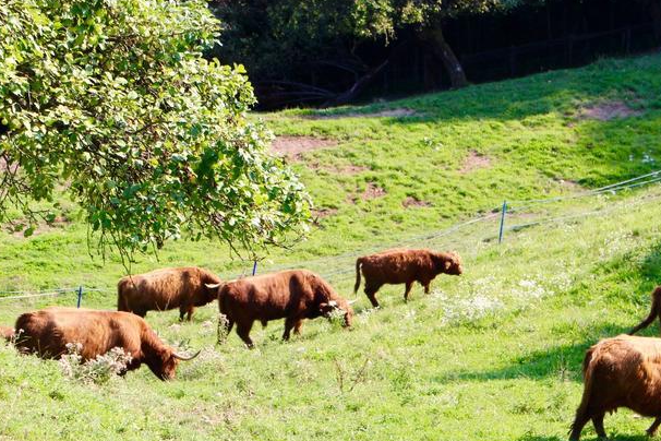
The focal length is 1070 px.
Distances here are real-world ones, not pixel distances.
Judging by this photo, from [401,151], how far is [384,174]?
2406mm

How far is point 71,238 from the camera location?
3400 cm

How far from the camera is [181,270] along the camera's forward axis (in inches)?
1057

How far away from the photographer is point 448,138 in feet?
136

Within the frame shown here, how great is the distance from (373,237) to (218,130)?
21793mm

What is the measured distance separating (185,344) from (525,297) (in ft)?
22.7

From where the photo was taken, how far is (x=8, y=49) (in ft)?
35.9

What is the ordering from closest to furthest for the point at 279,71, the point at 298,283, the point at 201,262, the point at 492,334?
the point at 492,334
the point at 298,283
the point at 201,262
the point at 279,71

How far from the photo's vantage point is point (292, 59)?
53.9m

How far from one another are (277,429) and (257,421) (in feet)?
1.73

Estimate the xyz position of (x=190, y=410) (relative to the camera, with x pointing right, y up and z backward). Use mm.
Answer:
(-2012, -2737, -15439)

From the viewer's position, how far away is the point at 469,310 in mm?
20463

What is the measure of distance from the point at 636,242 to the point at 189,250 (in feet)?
51.6

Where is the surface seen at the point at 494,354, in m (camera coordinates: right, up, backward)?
(2.83, -2.31, -18.34)

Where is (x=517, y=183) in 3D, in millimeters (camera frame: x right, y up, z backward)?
(6562, 1282, -37282)

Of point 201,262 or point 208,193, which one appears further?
point 201,262

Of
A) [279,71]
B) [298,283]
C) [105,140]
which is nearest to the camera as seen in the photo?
[105,140]

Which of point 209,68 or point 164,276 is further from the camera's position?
point 164,276

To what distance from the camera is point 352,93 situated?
56.2 metres

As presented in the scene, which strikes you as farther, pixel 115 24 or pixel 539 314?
pixel 539 314

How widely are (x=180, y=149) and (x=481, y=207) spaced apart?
24762 millimetres

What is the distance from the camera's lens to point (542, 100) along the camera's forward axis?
44.6 meters

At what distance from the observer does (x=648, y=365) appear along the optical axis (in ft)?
40.9
